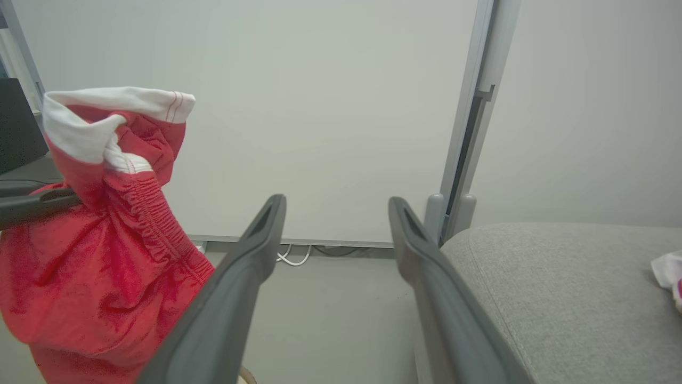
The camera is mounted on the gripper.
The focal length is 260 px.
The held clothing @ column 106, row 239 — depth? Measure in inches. 6.4
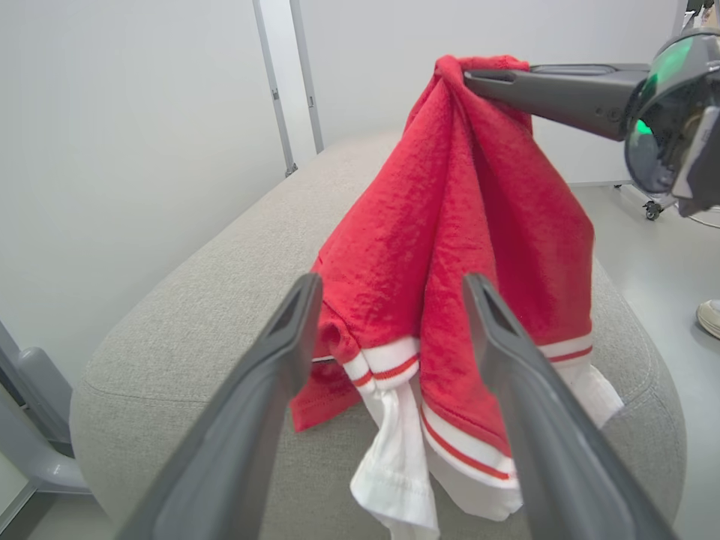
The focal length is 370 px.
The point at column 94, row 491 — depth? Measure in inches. 15.0
